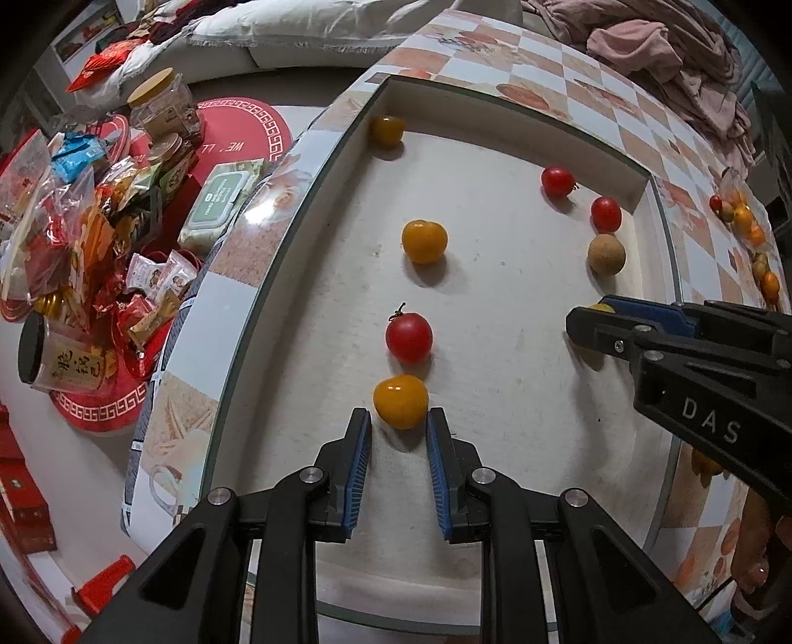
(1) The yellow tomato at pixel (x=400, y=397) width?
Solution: 21 mm
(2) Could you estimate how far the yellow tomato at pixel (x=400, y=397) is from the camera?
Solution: 114 mm
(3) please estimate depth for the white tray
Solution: 132 mm
